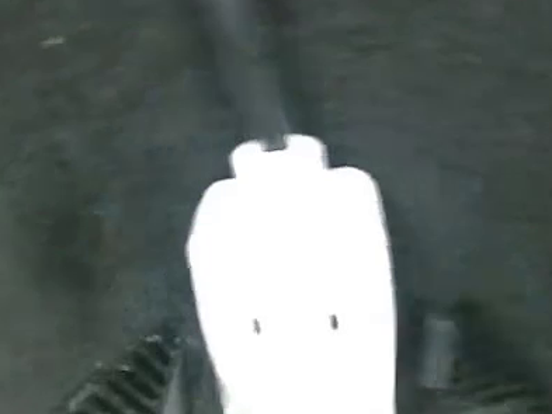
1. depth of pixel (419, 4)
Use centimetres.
I'd say 9.3 cm.
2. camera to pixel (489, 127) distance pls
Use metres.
I'd say 0.099 m.
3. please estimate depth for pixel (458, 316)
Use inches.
Estimated at 4.4 in.
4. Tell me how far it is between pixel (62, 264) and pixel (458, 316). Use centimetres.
It comes to 7.2 cm.
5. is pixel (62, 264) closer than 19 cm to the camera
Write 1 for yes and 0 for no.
1
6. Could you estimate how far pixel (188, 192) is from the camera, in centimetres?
The camera is 10.8 cm from pixel (188, 192).
